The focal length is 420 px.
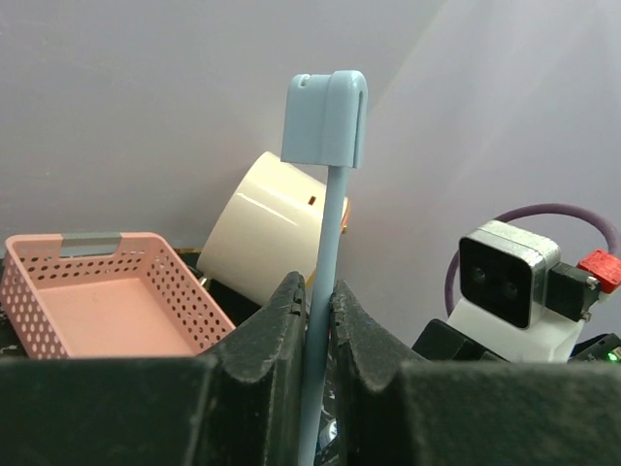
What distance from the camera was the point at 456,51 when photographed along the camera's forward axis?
30.45 inches

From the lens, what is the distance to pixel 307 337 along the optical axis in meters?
0.125

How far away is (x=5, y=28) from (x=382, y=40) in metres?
0.607

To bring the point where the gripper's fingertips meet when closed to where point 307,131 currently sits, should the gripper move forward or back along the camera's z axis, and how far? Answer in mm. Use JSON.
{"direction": "back", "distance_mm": 25}

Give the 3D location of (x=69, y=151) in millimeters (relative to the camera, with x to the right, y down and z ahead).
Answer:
(-314, -105, 553)

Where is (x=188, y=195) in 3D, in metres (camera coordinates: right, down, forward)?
(-0.214, -0.066, 0.747)

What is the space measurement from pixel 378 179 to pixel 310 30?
1.037ft

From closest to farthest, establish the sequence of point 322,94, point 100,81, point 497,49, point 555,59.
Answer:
point 322,94 → point 100,81 → point 555,59 → point 497,49

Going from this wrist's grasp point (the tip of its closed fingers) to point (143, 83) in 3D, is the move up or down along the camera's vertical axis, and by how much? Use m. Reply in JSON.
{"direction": "up", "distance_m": 0.216}

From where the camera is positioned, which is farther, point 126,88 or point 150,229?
point 150,229

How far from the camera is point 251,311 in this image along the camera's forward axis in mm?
749

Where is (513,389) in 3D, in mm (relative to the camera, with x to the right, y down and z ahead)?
(16, 12, 31)

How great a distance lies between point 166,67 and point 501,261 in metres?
0.523

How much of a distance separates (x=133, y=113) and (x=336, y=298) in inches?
21.77

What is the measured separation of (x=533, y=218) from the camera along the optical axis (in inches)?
27.32

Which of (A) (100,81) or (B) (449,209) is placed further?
(B) (449,209)

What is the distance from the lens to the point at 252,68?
2.156ft

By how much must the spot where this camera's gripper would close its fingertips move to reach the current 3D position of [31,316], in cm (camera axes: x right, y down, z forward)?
(-30.2, 7.0, 30.6)

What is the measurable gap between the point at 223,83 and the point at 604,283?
22.96 inches

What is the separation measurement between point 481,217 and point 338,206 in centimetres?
67.9

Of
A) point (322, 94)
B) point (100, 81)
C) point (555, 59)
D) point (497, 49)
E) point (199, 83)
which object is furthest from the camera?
point (497, 49)

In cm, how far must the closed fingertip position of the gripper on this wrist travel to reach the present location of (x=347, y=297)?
3.0

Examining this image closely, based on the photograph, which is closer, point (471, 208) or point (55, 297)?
point (55, 297)

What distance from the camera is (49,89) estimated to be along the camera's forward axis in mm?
491

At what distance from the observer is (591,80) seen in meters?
0.640

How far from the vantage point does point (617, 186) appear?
620 millimetres

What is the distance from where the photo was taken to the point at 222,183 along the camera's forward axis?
30.97 inches
